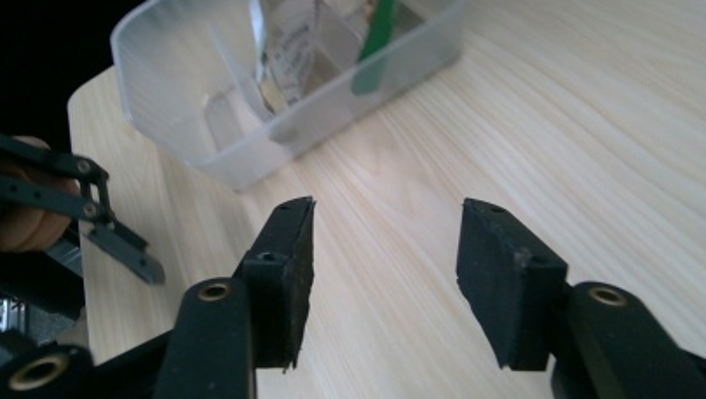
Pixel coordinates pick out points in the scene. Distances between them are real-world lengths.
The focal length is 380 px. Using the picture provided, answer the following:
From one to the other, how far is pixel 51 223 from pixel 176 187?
113 mm

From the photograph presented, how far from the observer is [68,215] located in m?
0.18

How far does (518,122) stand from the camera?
0.818 feet

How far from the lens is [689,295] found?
0.18 metres

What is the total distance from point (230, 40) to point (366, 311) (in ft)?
0.85

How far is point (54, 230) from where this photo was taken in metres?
0.21

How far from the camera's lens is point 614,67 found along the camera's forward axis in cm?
24.8

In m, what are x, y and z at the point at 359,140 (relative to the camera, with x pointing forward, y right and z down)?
(0.282, 0.005, -0.044)

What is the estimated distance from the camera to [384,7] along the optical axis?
0.22 metres

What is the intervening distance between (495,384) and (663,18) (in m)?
0.26

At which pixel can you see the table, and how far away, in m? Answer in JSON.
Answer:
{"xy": [593, 121], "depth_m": 0.234}

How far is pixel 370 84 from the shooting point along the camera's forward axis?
262 millimetres

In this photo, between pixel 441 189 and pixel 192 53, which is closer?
pixel 441 189

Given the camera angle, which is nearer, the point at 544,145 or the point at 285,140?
the point at 544,145

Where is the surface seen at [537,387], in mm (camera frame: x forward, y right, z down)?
(177, 87, 88)

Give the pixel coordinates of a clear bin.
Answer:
(244, 136)

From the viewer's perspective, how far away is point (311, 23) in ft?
0.90

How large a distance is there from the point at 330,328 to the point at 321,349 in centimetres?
1.2

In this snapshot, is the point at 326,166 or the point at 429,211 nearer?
the point at 429,211
